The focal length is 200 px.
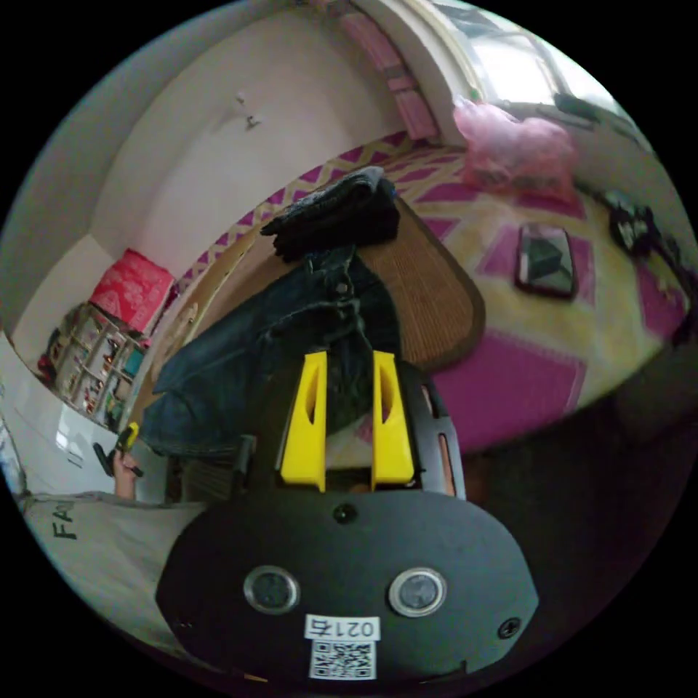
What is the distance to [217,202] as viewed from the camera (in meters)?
1.486

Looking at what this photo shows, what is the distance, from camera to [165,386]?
660mm

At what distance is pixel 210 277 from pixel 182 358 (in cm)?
106.1

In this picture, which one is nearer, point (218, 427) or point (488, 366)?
point (488, 366)

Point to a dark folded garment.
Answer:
(334,211)

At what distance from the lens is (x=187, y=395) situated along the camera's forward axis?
0.499m

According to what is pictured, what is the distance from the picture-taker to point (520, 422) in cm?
16.2

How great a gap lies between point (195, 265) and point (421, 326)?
114.70 inches

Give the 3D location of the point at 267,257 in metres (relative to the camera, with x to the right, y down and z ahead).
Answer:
(-0.376, -0.433, 0.827)

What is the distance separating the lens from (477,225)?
0.343 metres

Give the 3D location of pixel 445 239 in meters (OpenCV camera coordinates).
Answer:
(0.191, -0.234, 0.360)

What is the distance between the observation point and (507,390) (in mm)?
184

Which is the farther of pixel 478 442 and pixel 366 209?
pixel 366 209

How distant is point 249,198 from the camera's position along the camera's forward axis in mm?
1540

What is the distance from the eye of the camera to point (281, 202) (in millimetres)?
1643

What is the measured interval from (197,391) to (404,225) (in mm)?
702

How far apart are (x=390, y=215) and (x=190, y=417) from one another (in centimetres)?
70.7

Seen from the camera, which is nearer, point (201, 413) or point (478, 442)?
point (478, 442)
